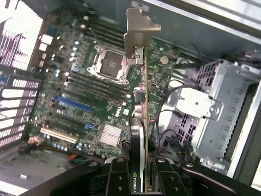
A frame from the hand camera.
camera range to the motherboard at pixel column 82, row 102 (cm) = 38.1
farther one between pixel column 227, row 73 and pixel column 166, row 170 = pixel column 227, row 73
pixel column 198, row 19 distance from viewpoint (cm) = 23.6
foreground pick, pixel column 76, row 109 vs pixel column 225, row 50 = pixel column 225, row 50
pixel column 190, row 43 range from camera (cm) = 34.3
pixel column 54, row 158 z-depth (cm) = 34.9
